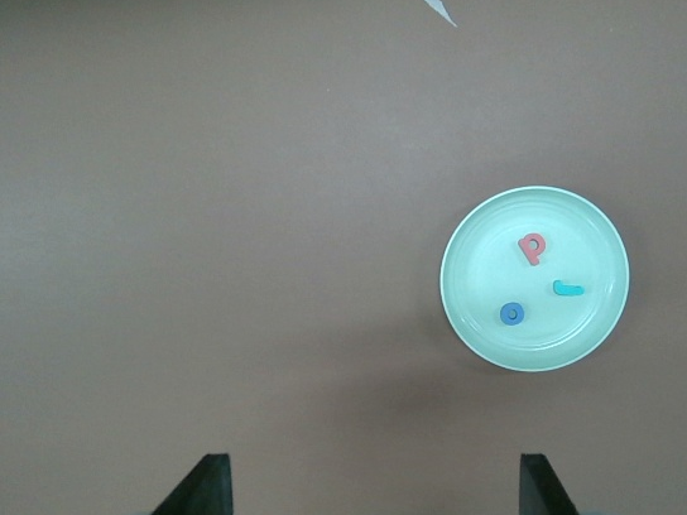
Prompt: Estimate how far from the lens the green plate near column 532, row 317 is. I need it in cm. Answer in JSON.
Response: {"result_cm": 54.0}

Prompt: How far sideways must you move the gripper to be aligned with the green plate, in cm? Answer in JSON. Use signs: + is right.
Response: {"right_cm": 14.7}

